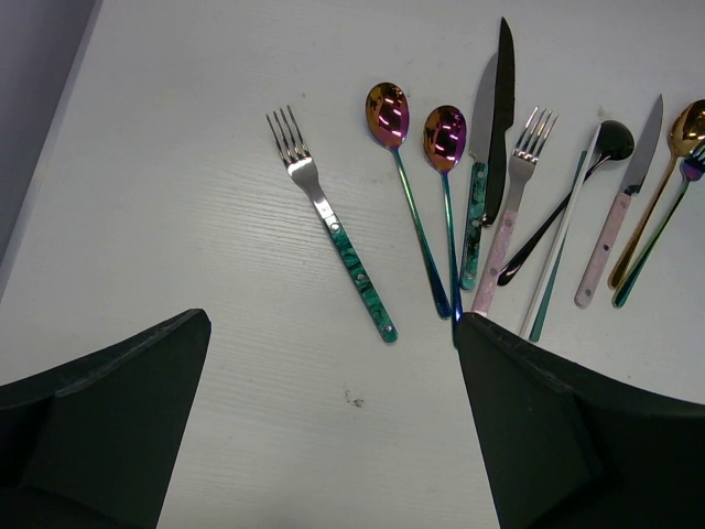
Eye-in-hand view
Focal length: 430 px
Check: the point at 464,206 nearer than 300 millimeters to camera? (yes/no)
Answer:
no
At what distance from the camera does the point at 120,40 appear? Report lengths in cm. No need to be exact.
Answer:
Estimated at 37 centimeters.
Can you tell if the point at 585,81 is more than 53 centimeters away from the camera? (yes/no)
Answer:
no
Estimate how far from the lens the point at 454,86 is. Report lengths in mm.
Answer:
Close to 395 millimeters.
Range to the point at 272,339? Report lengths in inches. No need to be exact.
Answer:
13 inches from the camera.
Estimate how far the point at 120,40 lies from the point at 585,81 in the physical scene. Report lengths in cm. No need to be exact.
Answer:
Estimated: 43 centimeters.
